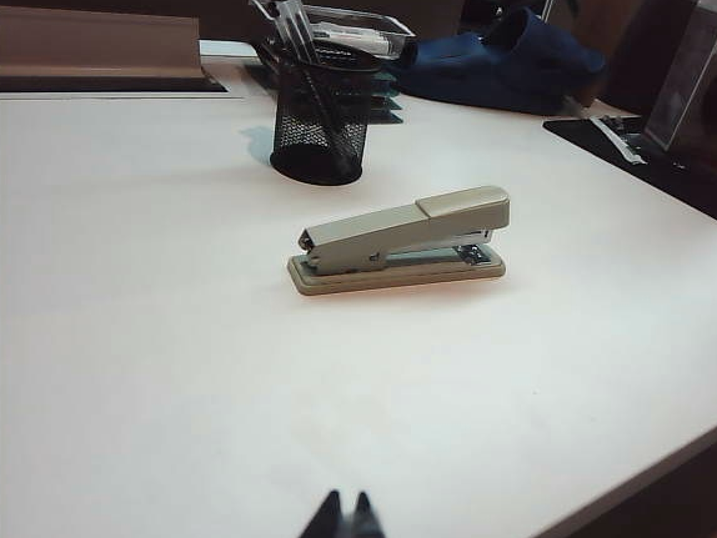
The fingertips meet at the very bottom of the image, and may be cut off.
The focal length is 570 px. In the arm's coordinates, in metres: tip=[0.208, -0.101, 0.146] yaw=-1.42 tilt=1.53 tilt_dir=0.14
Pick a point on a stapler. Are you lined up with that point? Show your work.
Stapler: at (431, 240)
Where the gripper would land if it went straight down: below the picture
Offset right in the picture ≈ 0.038 m
Offset up in the picture ≈ 0.279 m
Picture right, in the arm's axes = (cos(yaw), sin(yaw)) = (cos(-1.42), sin(-1.42)) = (0.150, -0.989)
Picture up, in the arm's axes = (-sin(yaw), cos(yaw)) = (0.989, 0.150)
Move = offset right × picture right + offset up × picture up = 0.038 × (0.150, -0.989) + 0.279 × (0.989, 0.150) = (0.282, 0.004) m
Target = tip + move = (0.208, -0.101) + (0.282, 0.004) = (0.490, -0.097) m
Distance to move = √(0.282² + 0.004²) = 0.282 m
Lined up (within 0.02 m)? 0.282 ≥ 0.02, so no
